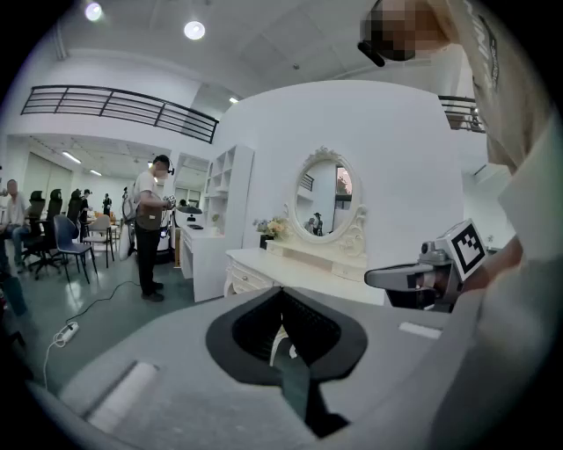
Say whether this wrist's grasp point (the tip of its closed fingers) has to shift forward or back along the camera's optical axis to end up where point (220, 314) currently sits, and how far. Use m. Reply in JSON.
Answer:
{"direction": "back", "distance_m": 0.050}

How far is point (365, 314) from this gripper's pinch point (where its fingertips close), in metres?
0.07

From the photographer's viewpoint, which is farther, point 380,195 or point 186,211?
point 186,211

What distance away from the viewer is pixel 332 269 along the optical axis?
0.67 metres

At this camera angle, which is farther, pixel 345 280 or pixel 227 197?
pixel 227 197

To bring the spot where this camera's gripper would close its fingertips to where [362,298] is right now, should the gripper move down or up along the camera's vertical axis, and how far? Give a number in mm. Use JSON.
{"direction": "down", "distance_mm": 235}

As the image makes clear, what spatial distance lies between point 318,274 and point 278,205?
2.430ft

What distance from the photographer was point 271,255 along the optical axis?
0.96m

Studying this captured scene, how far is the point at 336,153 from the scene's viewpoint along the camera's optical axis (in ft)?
2.68

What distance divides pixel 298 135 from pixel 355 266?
1180mm

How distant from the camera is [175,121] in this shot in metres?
2.43

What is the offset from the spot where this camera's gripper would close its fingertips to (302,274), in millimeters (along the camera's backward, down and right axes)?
(-530, 215, 106)

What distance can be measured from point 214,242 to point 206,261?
235 mm

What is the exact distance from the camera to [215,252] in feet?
4.56

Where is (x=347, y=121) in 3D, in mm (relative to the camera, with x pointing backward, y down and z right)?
(-785, -751, 503)

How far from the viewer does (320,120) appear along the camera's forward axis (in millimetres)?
948

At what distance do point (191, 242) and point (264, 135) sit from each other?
1541mm

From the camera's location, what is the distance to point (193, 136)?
2802 millimetres

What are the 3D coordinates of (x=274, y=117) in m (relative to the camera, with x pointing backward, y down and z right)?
(-1.430, -1.339, -0.072)

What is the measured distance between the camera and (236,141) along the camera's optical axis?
215.9cm

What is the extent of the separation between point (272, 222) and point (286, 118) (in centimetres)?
120.5

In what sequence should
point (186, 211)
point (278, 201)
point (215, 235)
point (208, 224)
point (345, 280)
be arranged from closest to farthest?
point (345, 280)
point (278, 201)
point (215, 235)
point (208, 224)
point (186, 211)

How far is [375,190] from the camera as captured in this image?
655 mm

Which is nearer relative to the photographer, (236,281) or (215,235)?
(236,281)

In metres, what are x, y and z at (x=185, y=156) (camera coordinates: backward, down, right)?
(-2.854, -1.725, -2.493)

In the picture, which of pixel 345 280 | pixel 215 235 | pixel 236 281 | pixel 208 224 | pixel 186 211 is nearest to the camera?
pixel 345 280

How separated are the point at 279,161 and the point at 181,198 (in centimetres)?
385.8
